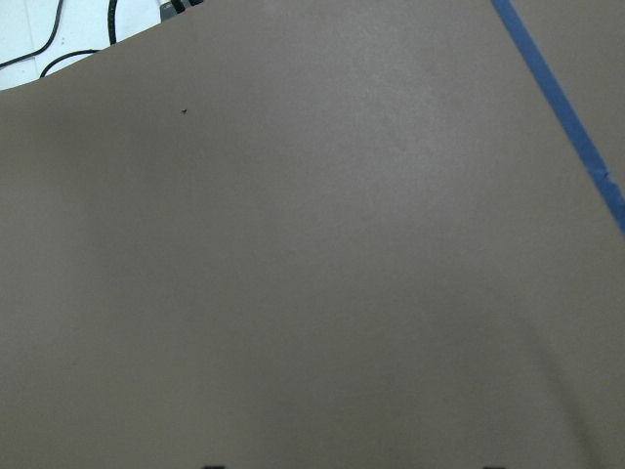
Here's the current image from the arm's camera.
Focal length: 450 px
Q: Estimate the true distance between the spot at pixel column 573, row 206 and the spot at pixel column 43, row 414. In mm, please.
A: Straight line: 333 millimetres.
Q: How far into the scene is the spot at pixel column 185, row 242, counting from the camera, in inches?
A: Maybe 11.2 inches.
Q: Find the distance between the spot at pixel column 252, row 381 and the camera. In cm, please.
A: The camera is 25.4 centimetres from the spot at pixel column 252, row 381.
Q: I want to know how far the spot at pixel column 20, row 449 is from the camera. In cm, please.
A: Estimated at 27.2 centimetres.
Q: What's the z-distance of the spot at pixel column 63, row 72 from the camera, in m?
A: Somewhere near 0.339 metres.
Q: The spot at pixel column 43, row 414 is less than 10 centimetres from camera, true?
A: no
